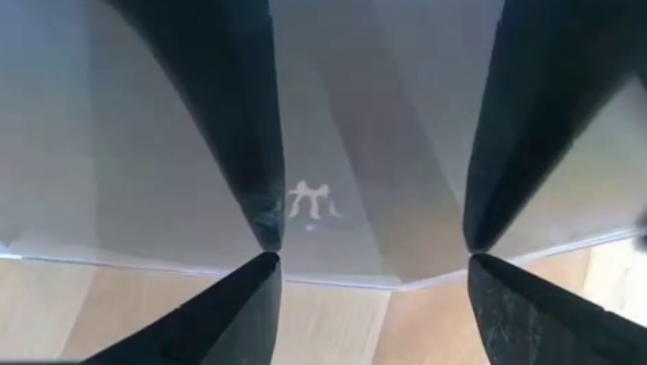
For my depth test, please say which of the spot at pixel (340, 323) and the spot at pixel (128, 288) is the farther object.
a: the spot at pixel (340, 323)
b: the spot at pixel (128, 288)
a: the spot at pixel (340, 323)
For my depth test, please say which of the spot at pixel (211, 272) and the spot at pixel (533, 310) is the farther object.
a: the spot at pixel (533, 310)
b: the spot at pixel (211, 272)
b: the spot at pixel (211, 272)
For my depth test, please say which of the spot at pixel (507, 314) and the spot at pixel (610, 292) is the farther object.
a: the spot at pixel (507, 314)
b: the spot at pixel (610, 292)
b: the spot at pixel (610, 292)
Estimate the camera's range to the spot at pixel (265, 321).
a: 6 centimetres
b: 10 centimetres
b: 10 centimetres
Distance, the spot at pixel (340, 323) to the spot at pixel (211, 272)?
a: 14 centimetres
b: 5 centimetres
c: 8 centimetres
b: 5 centimetres
